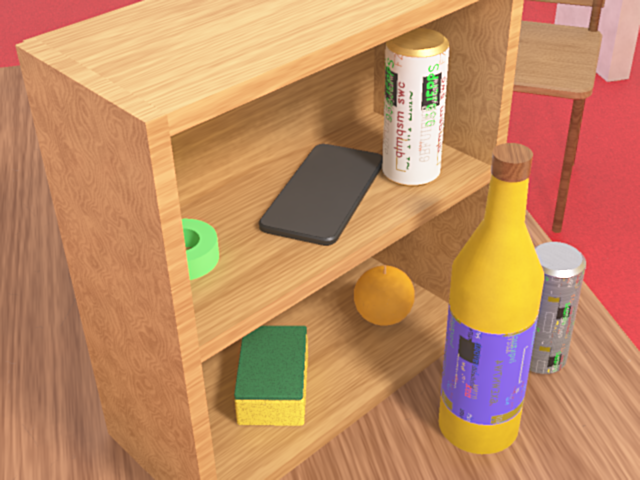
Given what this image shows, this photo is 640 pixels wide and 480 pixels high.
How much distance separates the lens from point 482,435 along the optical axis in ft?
2.658

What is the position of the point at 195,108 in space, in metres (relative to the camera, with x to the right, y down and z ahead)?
(-0.076, -0.081, 0.548)

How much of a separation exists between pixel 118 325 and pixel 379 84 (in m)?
0.372

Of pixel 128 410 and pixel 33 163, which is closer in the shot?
pixel 128 410

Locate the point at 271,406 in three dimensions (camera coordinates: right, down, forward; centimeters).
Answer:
(-4.5, 15.3, 82.0)

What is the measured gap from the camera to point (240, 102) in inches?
22.53

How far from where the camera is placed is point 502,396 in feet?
2.563

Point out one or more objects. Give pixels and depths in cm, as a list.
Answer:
- can [556, 305]: 84.6 cm
- bottle [492, 315]: 72.5 cm

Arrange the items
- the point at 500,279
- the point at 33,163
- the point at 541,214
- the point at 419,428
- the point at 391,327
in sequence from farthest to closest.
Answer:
1. the point at 541,214
2. the point at 33,163
3. the point at 391,327
4. the point at 419,428
5. the point at 500,279

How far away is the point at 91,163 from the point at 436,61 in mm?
300

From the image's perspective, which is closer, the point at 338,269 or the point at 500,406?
the point at 338,269

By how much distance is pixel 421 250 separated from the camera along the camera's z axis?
3.179ft

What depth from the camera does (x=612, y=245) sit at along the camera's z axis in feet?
8.311

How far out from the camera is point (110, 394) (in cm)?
79.7

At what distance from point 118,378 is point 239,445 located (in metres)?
0.134

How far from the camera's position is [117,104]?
0.544 m

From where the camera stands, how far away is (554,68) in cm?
241.4

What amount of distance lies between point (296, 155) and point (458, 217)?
0.585 feet
